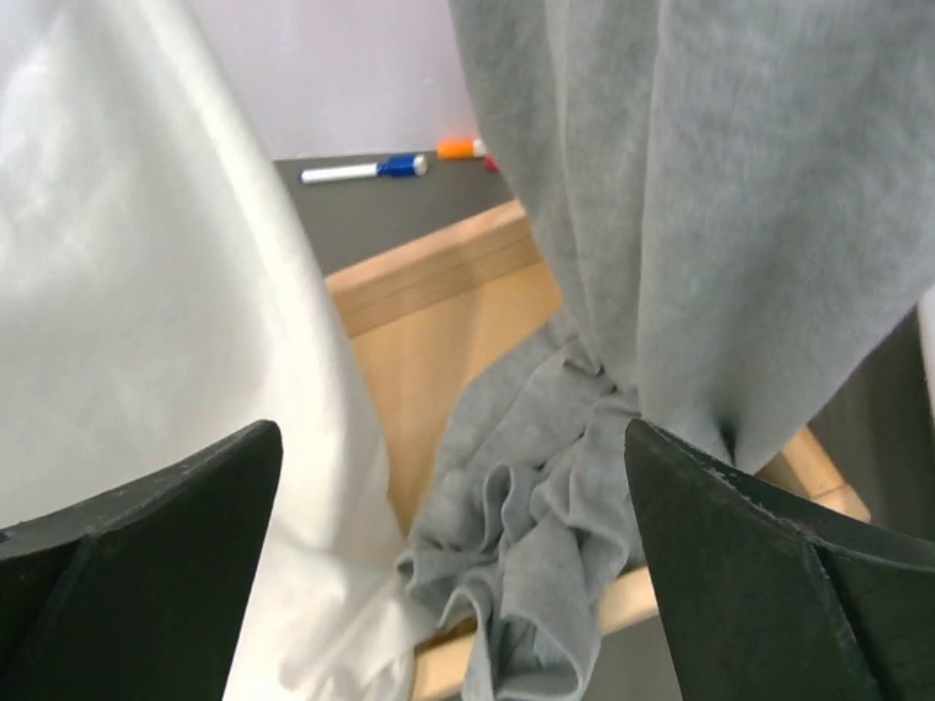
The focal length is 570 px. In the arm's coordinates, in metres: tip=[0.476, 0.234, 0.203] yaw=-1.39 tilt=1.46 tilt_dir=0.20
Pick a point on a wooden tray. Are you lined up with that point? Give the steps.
Wooden tray: pixel (430, 310)
Spot straight below the gripper: (514, 545)
Offset right in the picture ≈ -0.055 m
Offset up in the picture ≈ 0.171 m
Picture right, in the arm's axes = (cos(yaw), sin(yaw)) = (cos(-1.39), sin(-1.39)) = (0.180, -0.984)
Picture up, in the arm's axes = (-sin(yaw), cos(yaw)) = (0.984, 0.180)
Move = offset right × picture right + offset up × picture up = -0.055 × (0.180, -0.984) + 0.171 × (0.984, 0.180) = (0.158, 0.085) m
Goal = tip + move = (0.476, 0.234) + (0.158, 0.085) = (0.634, 0.319) m
Distance to move = √(0.158² + 0.085²) = 0.179 m
Lined up (within 0.02 m)? 0.179 ≥ 0.02, so no
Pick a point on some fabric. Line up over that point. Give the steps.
Fabric: pixel (722, 305)
Spot straight below the gripper: (514, 545)
Offset right in the picture ≈ 0.077 m
Offset up in the picture ≈ 0.037 m
Picture right, in the arm's axes = (cos(yaw), sin(yaw)) = (cos(-1.39), sin(-1.39)) = (0.180, -0.984)
Picture up, in the arm's axes = (-sin(yaw), cos(yaw)) = (0.984, 0.180)
Move = offset right × picture right + offset up × picture up = 0.077 × (0.180, -0.984) + 0.037 × (0.984, 0.180) = (0.050, -0.069) m
Goal = tip + move = (0.476, 0.234) + (0.050, -0.069) = (0.526, 0.165) m
Distance to move = √(0.050² + (-0.069)²) = 0.085 m
Lined up to begin with (within 0.02 m)? 0.085 ≥ 0.02, so no
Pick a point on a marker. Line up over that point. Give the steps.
Marker: pixel (398, 167)
Spot straight below the gripper: (514, 545)
Offset right in the picture ≈ -0.083 m
Offset up in the picture ≈ 0.308 m
Picture right, in the arm's axes = (cos(yaw), sin(yaw)) = (cos(-1.39), sin(-1.39)) = (0.180, -0.984)
Picture up, in the arm's axes = (-sin(yaw), cos(yaw)) = (0.984, 0.180)
Move = offset right × picture right + offset up × picture up = -0.083 × (0.180, -0.984) + 0.308 × (0.984, 0.180) = (0.288, 0.137) m
Goal = tip + move = (0.476, 0.234) + (0.288, 0.137) = (0.764, 0.371) m
Distance to move = √(0.288² + 0.137²) = 0.319 m
Lined up to begin with (within 0.02 m)? 0.319 ≥ 0.02, so no
